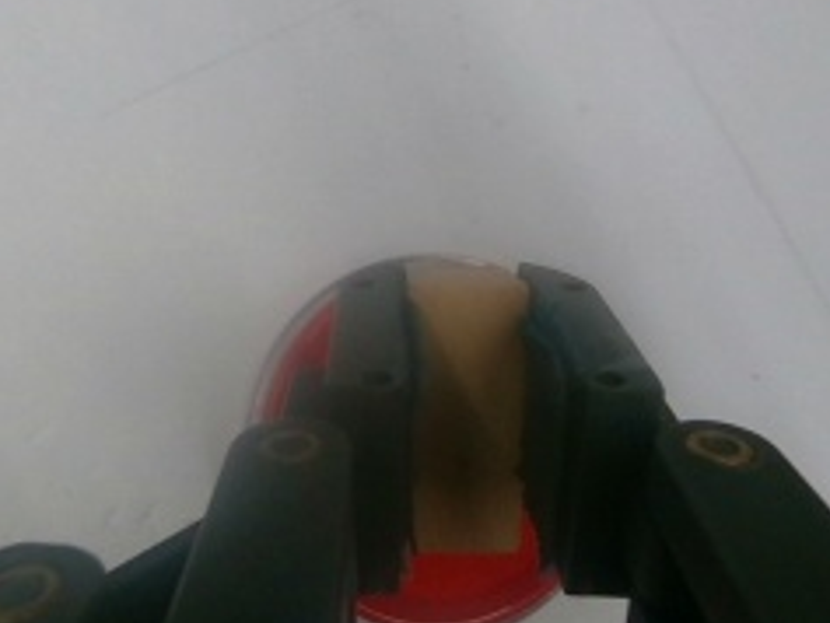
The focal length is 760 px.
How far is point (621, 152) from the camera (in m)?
0.193
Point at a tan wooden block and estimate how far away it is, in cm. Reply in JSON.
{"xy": [467, 397], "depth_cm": 10.1}
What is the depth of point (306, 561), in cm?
5.9
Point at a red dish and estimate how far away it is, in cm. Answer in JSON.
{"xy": [453, 593], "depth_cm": 15.4}
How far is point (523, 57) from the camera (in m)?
0.189
